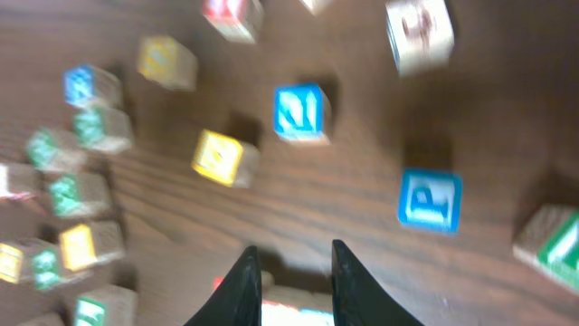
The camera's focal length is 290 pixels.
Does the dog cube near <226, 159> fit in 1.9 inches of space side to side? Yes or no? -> yes
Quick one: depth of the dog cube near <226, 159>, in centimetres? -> I'd estimate 20.2 centimetres.
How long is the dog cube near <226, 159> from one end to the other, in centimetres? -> It's about 4.5 centimetres long.
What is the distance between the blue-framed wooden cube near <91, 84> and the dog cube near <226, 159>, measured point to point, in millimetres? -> Around 157 millimetres, point to point.
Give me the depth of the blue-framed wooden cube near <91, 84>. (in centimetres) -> It's roughly 25.7 centimetres from the lens.
